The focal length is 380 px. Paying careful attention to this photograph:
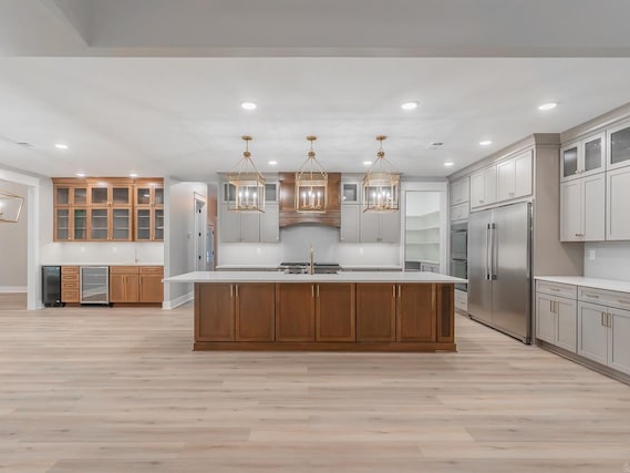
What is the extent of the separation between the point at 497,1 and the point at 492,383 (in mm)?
2994

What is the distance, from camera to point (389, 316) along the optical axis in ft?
14.5

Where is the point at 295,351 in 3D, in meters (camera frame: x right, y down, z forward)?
(-0.23, 1.34, 4.37)

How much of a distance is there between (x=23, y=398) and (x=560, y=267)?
5686 millimetres

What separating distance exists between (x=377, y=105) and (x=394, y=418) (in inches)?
106

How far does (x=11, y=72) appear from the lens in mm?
2926

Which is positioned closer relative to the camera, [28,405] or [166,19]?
[166,19]

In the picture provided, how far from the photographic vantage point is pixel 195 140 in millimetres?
4806

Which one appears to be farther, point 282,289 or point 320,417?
point 282,289

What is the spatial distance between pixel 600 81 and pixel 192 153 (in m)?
4.85

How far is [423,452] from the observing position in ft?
7.42

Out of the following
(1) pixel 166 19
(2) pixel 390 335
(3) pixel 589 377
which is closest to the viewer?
(1) pixel 166 19

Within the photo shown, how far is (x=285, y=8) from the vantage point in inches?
84.8

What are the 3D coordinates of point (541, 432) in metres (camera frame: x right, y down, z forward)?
(1.52, 1.31, 2.49)

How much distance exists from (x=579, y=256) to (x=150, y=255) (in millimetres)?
7641

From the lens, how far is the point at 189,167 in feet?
21.9

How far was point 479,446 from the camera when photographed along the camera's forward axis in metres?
2.32

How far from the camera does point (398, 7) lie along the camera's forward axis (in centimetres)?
215

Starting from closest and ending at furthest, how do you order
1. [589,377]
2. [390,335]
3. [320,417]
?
[320,417]
[589,377]
[390,335]

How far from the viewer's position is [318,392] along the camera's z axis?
317 centimetres

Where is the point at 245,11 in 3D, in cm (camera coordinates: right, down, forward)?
(-40, -129, 216)

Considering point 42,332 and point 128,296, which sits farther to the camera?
point 128,296

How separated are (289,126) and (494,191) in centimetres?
331
